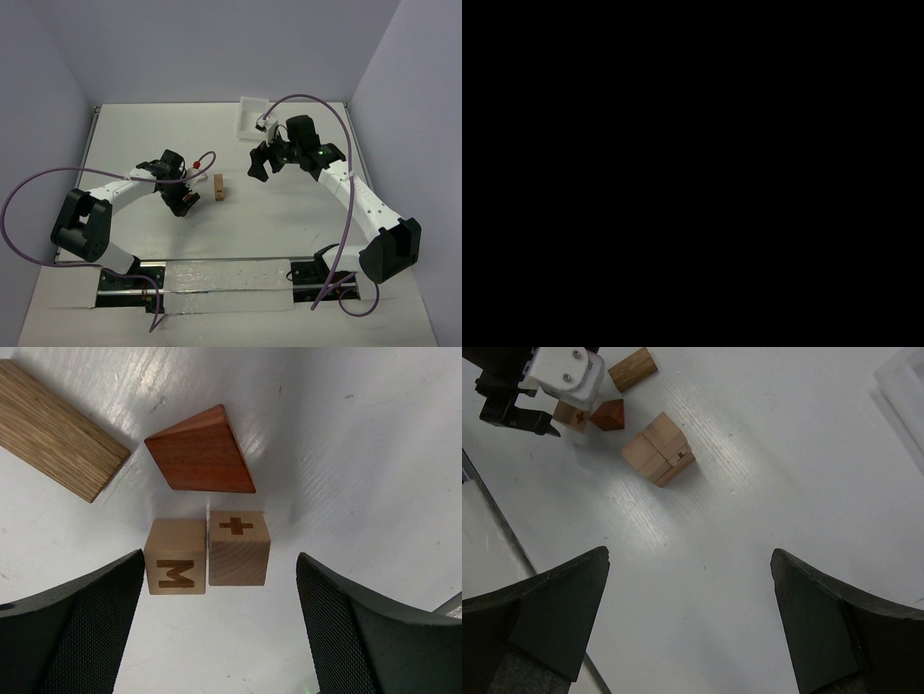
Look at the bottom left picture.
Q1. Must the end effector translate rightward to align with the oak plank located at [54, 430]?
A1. no

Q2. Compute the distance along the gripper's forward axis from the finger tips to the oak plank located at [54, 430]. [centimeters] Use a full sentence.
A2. The gripper's remaining advance to be level with the oak plank located at [54, 430] is 2.3 cm.

